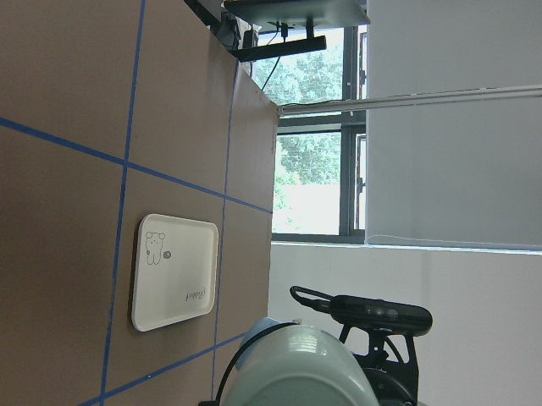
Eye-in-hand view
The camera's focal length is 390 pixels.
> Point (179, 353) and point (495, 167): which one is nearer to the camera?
point (179, 353)
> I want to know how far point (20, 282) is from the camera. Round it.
51 centimetres
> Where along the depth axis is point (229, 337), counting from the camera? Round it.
110 centimetres
